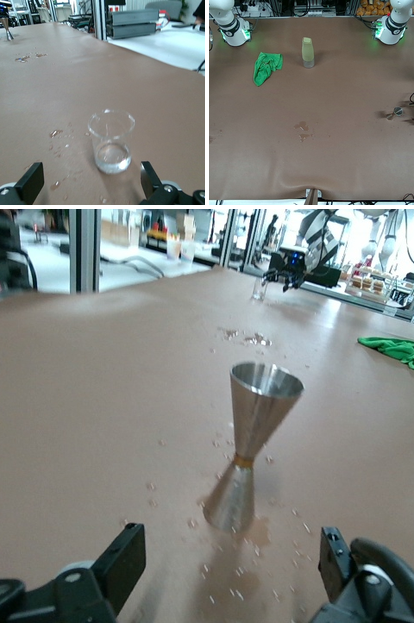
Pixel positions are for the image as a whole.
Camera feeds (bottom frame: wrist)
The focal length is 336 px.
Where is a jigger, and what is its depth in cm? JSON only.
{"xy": [255, 442], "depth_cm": 21.9}
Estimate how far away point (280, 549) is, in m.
0.245
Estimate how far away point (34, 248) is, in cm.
102.0
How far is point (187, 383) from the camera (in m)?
0.449
